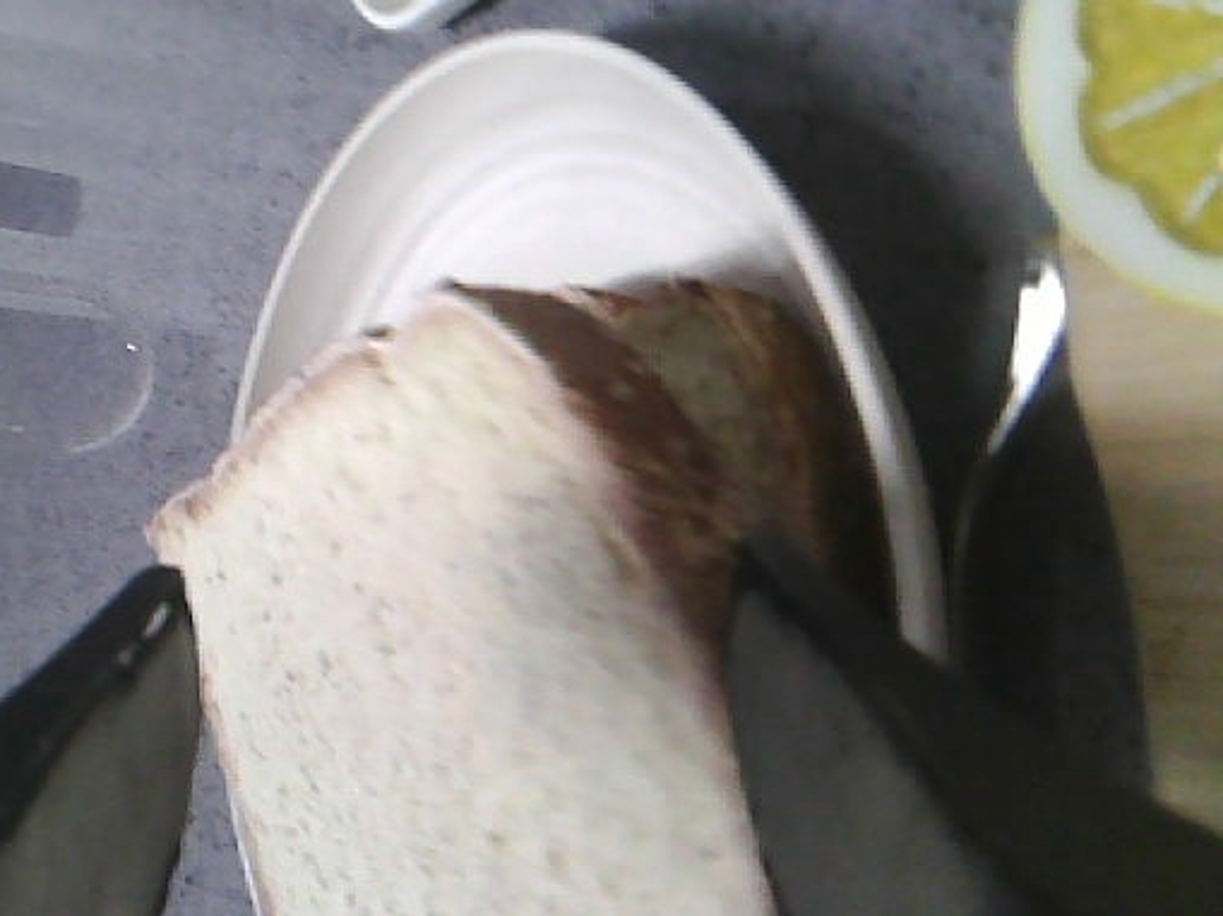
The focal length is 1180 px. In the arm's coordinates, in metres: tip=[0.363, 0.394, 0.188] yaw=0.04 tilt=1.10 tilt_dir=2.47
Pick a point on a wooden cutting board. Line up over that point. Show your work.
Wooden cutting board: pixel (1144, 352)
Where the gripper would land: (672, 639)
Gap right in the image ≈ 0.036 m
Gap up in the image ≈ 0.029 m
Image right, in the arm's axes = (cos(yaw), sin(yaw)) = (cos(0.04), sin(0.04)) = (0.999, 0.040)
Image up, in the arm's axes = (-sin(yaw), cos(yaw)) = (-0.040, 0.999)
Move = gap right · image right + gap up · image up = 0.036 · (0.999, 0.040) + 0.029 · (-0.040, 0.999) = (0.035, 0.030) m
Goal = tip + move = (0.363, 0.394) + (0.035, 0.030) = (0.398, 0.424) m
Distance to move = √(0.035² + 0.030²) = 0.046 m
Lined up before moving (within 0.02 m)? 0.046 ≥ 0.02, so no
